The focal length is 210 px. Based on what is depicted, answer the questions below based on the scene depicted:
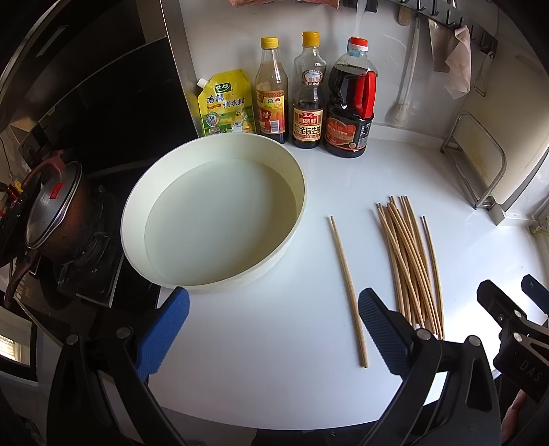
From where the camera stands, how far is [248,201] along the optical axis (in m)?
0.34

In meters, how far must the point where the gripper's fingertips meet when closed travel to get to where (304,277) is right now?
0.17

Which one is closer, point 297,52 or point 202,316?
point 202,316

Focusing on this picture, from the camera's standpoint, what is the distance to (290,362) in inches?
9.05

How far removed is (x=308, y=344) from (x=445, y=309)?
0.775 feet

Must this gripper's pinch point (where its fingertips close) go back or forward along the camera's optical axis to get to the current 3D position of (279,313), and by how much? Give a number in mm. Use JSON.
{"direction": "forward", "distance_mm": 136}

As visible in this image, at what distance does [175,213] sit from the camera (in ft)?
1.10

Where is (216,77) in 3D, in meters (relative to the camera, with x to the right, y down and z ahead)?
(-0.127, -0.339, 0.364)

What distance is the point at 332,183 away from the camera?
1.266ft

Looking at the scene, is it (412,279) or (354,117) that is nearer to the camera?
(412,279)

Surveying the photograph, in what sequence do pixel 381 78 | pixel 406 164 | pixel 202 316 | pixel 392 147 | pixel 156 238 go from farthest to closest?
pixel 392 147 > pixel 406 164 > pixel 381 78 > pixel 156 238 > pixel 202 316

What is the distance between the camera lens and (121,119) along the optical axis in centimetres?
34.8

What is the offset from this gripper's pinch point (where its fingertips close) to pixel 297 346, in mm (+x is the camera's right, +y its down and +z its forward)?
(31, 116, 111)

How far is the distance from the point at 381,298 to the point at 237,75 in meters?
0.50

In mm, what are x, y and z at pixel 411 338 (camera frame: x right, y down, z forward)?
(54, 43, 62)

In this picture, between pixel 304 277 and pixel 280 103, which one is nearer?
pixel 304 277

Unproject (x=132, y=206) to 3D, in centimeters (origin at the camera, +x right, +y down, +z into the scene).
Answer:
(-23.7, -3.9, 29.4)

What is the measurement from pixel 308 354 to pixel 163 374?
0.682ft

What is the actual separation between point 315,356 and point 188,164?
15.67 inches

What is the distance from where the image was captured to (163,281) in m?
0.26

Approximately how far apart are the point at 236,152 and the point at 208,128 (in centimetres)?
13.7

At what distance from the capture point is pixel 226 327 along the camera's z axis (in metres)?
0.26

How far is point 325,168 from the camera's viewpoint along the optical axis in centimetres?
40.9

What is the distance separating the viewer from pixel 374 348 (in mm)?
229

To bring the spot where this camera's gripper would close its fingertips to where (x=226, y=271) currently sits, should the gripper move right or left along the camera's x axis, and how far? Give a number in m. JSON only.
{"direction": "left", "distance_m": 0.063}

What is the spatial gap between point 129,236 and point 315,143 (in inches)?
16.09

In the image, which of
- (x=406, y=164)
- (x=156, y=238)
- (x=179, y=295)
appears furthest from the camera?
(x=406, y=164)
